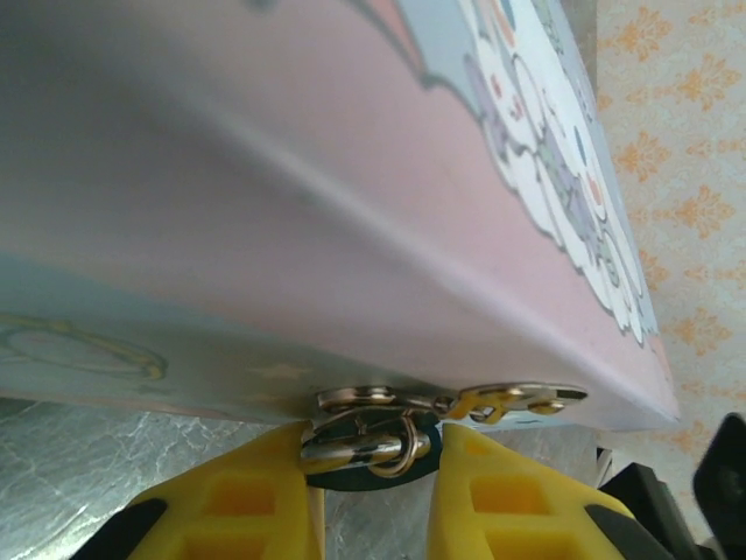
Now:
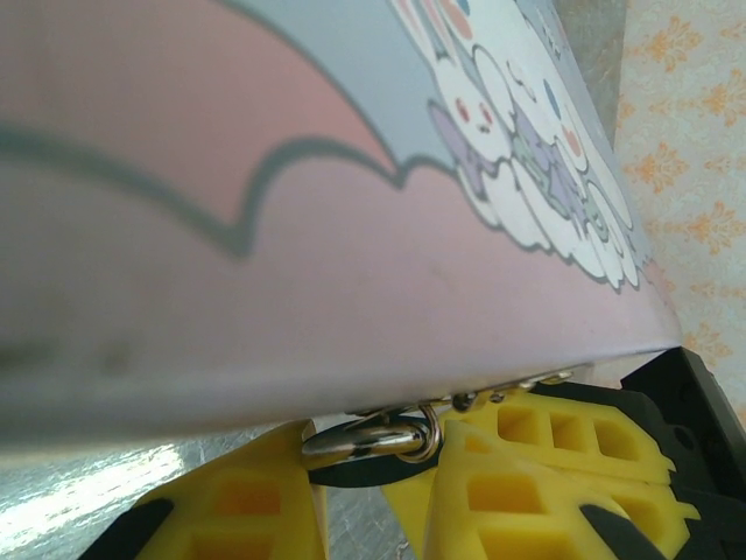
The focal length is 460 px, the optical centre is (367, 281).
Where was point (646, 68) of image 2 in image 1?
[619, 59]
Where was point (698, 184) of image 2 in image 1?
[682, 170]
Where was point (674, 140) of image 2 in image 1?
[654, 128]
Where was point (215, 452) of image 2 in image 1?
hidden
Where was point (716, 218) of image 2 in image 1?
[702, 202]
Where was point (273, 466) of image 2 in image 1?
on the gripper
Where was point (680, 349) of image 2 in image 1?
moved
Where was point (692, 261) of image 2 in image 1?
[683, 247]
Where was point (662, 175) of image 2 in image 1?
[645, 163]
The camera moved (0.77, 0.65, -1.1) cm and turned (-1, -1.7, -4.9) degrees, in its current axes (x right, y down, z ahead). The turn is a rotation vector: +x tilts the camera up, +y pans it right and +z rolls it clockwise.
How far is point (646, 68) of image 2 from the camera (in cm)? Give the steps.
Same point in image 1: (619, 59)
Lens distortion: small
Corrected for the turn = (619, 59) rotated by (1, 1.7, 4.9) degrees = (658, 69)
Disparity in x = 658 - 646 = 12 px
Pixels from centre = 658 - 367 = 291 px
Depth = (focal length * move right - pixels from centre * move ahead) / disparity = (460 * 0.77 - 291 * (-1.1)) / 12 = (354.2 - (-320.1)) / 12 = 674.3 / 12 = 56.2 cm
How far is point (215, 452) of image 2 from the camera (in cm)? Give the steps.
Same point in image 1: hidden, so can't triangulate
Depth by eye ~ 15.6 cm
